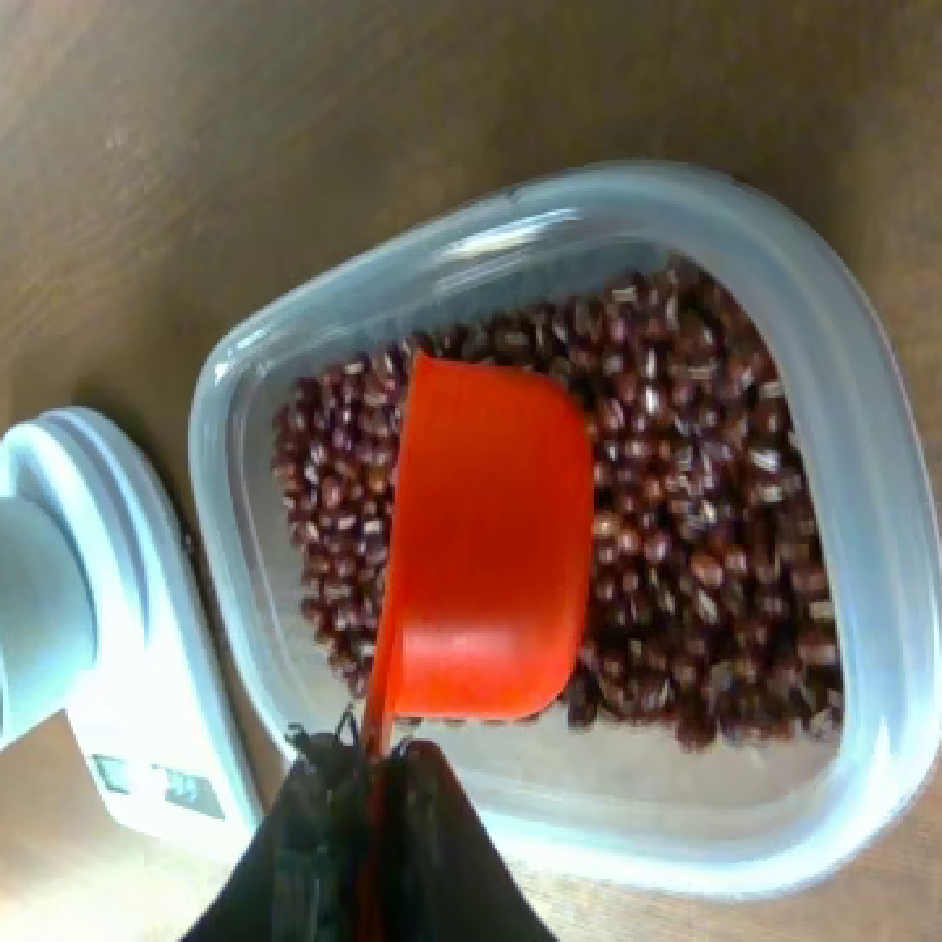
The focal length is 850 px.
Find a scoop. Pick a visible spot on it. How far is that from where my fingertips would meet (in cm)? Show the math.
Where the fingertips would meet: at (386, 780), depth ≈ 9.5 cm
Scoop: at (490, 540), depth ≈ 12.8 cm
Ahead = object depth - fingertip depth = 12.8 - 9.5 = 3.3 cm
Right of the fingertips ≈ 1.6 cm
Down from the fingertips ≈ -2.4 cm
Straight-line distance = √(ahead² + right² + down²) = √(3.3² + 1.6² + (-2.4)²) = 4.4 cm
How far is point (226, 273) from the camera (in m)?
0.325
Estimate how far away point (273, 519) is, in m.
0.224
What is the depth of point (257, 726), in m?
0.368
